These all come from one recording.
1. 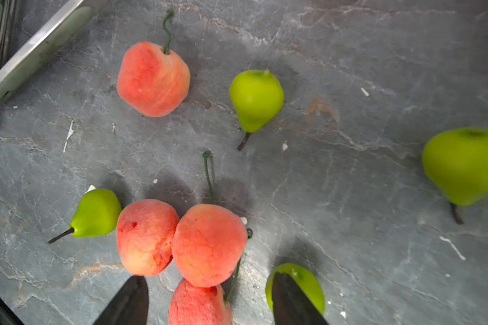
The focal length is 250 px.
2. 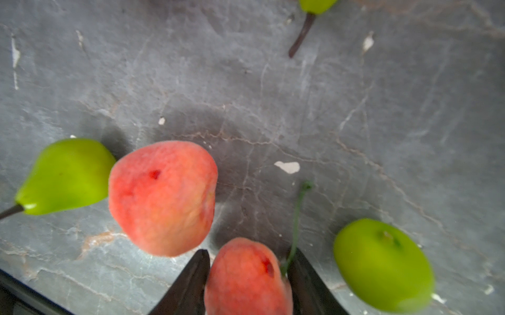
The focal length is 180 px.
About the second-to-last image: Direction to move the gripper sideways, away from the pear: left.
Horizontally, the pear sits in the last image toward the left.
